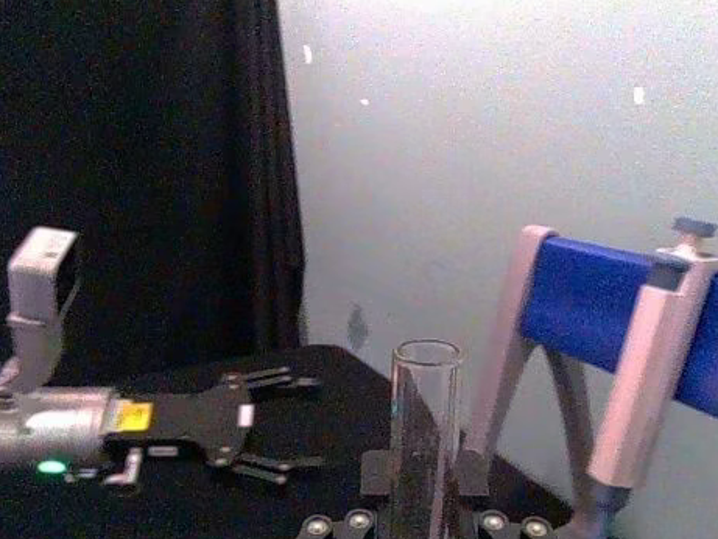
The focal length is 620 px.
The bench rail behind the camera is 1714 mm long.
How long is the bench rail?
1714 mm
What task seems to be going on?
A robot seems to be handling a clear glass tube in a lab-style setup.
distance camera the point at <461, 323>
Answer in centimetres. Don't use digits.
sixty-nine centimetres
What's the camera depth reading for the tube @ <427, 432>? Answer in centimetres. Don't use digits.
fourteen centimetres
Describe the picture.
A gripper holds a clear glass tube above a black-covered table, with another robot gripper on the left, a pipette on a blue and light grey stand on the right, and a black curtain and pale wall behind.
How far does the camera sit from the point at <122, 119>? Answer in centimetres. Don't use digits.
ninety-eight centimetres
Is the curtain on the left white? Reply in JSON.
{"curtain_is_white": false, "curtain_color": "black"}
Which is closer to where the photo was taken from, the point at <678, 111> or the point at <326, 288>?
the point at <678, 111>
